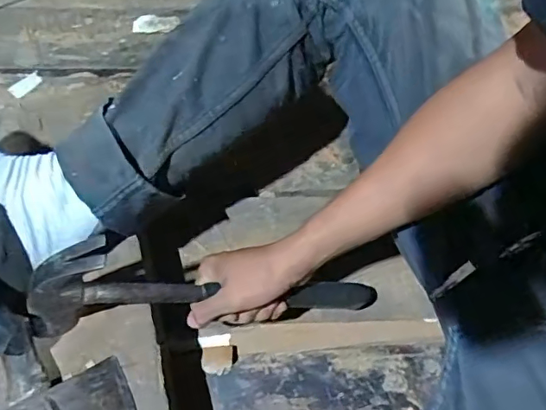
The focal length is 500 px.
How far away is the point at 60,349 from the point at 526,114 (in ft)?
1.395

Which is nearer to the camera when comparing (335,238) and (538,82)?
(538,82)

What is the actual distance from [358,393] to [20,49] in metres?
0.649

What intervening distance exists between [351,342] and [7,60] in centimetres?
60.7

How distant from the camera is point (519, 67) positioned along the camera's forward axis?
333 millimetres

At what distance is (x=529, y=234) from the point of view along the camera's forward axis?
0.352 metres

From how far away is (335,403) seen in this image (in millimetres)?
522

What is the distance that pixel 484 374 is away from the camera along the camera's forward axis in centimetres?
35.2

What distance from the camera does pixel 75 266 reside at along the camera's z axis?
1.246ft

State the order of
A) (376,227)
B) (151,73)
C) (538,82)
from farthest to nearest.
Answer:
(151,73) → (376,227) → (538,82)

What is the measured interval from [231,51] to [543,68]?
0.257 meters

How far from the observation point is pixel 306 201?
0.631 metres

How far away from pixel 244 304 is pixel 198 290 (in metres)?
0.048

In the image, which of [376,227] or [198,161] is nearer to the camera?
[376,227]

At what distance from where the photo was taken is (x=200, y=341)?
0.545 m

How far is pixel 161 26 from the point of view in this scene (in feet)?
2.454

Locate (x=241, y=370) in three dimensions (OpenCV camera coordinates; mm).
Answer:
(-33, 175, 533)

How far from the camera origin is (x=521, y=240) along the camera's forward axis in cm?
35.8

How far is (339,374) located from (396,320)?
0.300 feet

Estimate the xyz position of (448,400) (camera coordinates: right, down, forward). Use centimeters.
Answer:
(12.6, 14.0, 35.9)

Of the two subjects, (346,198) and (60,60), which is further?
(60,60)

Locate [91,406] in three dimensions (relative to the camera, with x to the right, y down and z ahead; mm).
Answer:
(-152, 168, 419)

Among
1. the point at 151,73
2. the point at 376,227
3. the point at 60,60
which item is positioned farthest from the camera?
the point at 60,60
